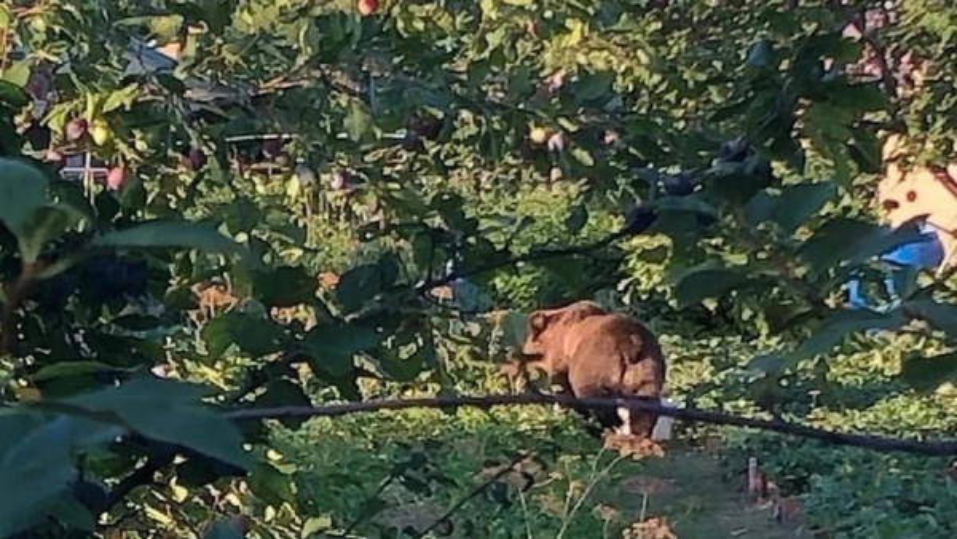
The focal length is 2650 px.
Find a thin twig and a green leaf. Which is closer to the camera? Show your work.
Thin twig: pixel (522, 260), depth ≈ 207.5 cm
Green leaf: pixel (168, 415), depth ≈ 109.6 cm
Compare the depths: 109.6 < 207.5
Answer: green leaf
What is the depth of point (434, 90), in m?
2.65
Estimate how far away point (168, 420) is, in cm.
109.3
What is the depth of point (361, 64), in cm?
268.4
